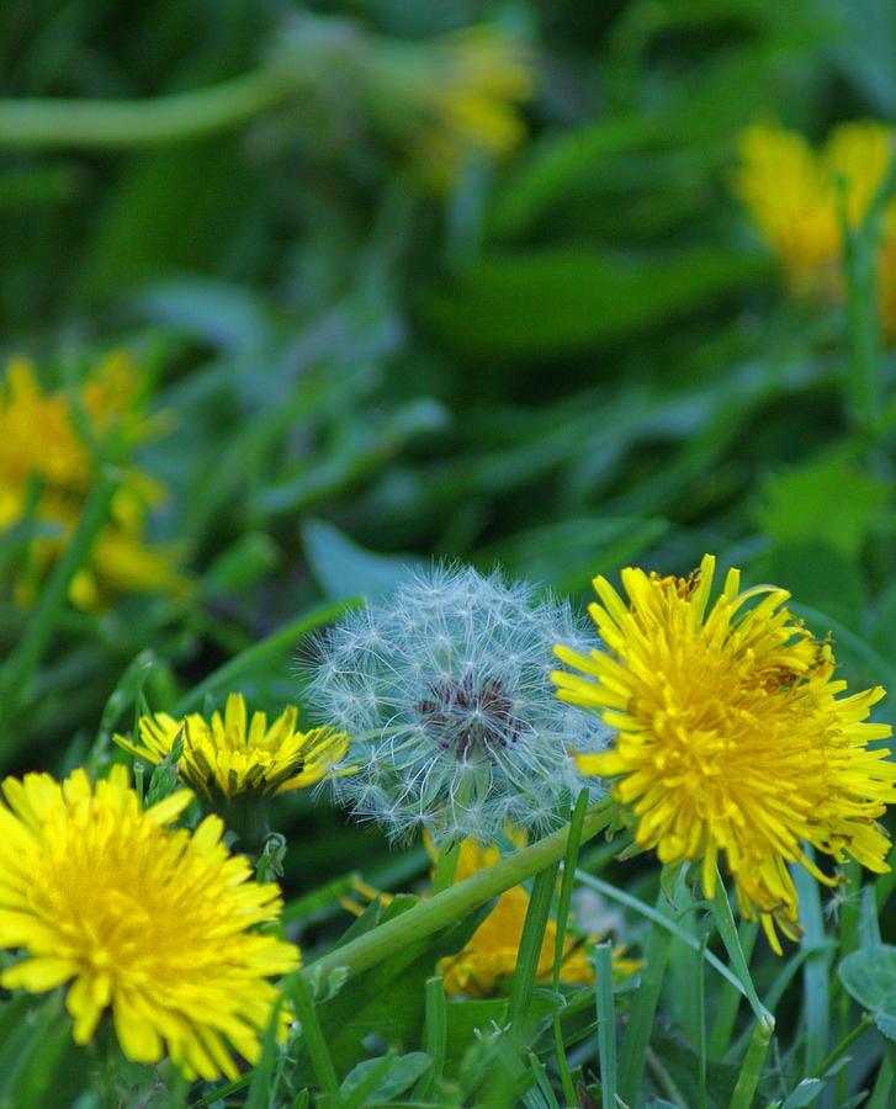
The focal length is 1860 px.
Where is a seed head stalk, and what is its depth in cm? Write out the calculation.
Position in the image: (454, 901)
Edges: (308, 982), (614, 805)
Span in pixels = √((614 - 308)² + (982 - 805)²) = 354 px
Real span ≈ 4.7 cm
Depth = focal length × real span / span in pixels = 1860 × 4.7 / 354 = 24.7 cm
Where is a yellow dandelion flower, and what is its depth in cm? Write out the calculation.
Position in the image: (240, 751)
Edges: (115, 741), (339, 758)
Span in pixels = √((339 - 115)² + (758 - 741)²) = 225 px
Real span ≈ 3.1 cm
Depth = focal length × real span / span in pixels = 1860 × 3.1 / 225 = 25.6 cm
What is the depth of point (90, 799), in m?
0.236
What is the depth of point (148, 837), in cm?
23.5
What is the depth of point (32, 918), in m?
0.224
